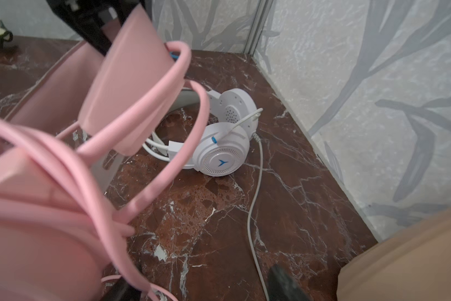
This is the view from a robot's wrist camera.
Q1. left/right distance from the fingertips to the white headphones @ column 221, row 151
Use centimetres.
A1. Just about 3.1 cm to the right.

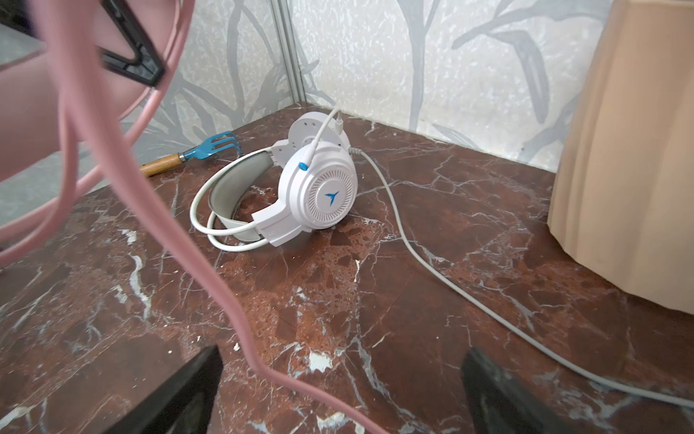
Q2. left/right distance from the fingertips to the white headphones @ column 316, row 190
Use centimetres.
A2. Just about 2.0 cm to the left.

